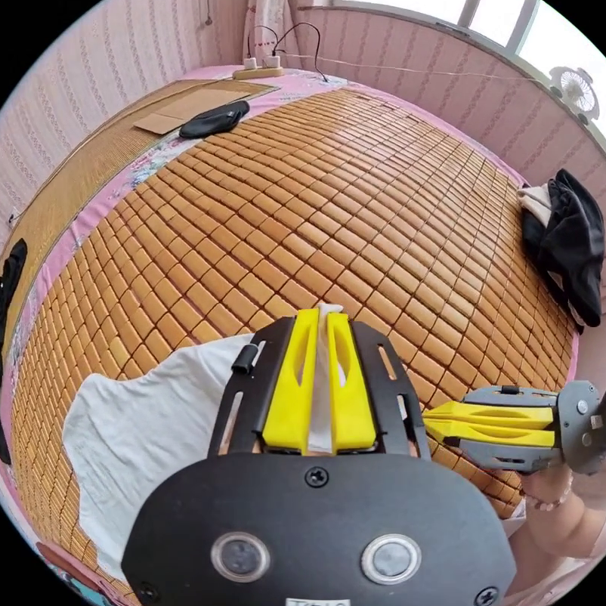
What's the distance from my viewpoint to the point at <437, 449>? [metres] The z-distance from the camera to the point at <437, 449> is 0.161 m.
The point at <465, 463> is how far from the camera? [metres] Measured from the camera, the point at <465, 463> is 0.151 m away.
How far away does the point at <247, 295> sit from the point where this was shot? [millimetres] The point at <247, 295> has a depth from the camera of 223 mm.
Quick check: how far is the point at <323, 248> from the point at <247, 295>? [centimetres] The distance from the point at <323, 248> to the point at <247, 295> is 10.1 cm.
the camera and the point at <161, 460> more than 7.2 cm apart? Yes
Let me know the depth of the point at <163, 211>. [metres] The distance between the lens and the point at <163, 211> is 0.270 m.
